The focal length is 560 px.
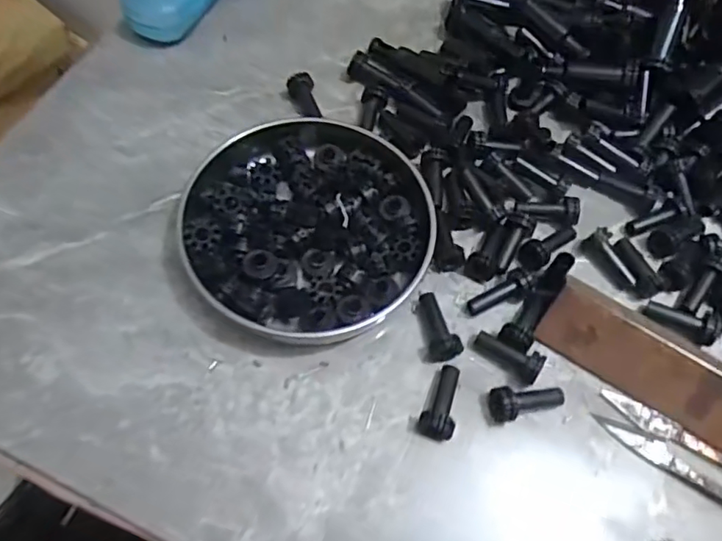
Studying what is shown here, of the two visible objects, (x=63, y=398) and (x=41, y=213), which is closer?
(x=63, y=398)

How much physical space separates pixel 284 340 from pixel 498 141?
193 mm

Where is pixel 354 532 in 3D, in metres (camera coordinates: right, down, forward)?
(-0.003, 0.124, 0.266)

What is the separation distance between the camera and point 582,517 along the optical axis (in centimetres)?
27.7

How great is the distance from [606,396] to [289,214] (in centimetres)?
20.2

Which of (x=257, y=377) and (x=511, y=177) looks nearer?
(x=257, y=377)

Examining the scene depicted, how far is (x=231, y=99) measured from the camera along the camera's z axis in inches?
15.04

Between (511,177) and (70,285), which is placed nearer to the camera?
(70,285)

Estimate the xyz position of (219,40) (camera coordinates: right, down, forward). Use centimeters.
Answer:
(-10.3, -16.8, 41.1)

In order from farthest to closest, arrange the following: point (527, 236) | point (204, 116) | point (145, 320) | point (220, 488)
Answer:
1. point (204, 116)
2. point (527, 236)
3. point (145, 320)
4. point (220, 488)

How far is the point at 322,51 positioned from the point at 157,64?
0.378 ft

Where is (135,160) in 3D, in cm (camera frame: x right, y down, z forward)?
(-14.1, -6.9, 35.2)

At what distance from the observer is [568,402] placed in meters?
0.303

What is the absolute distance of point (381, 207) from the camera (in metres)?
0.335

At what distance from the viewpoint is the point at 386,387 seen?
0.990ft

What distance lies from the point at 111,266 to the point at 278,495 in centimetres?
16.0

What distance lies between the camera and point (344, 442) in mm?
287

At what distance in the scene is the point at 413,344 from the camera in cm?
31.2

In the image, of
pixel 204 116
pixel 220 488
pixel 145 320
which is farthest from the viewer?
pixel 204 116

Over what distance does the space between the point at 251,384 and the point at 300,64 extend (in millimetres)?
232

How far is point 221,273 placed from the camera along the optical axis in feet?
0.976

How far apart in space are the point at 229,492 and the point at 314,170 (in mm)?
184

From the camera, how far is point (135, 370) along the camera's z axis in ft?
0.964
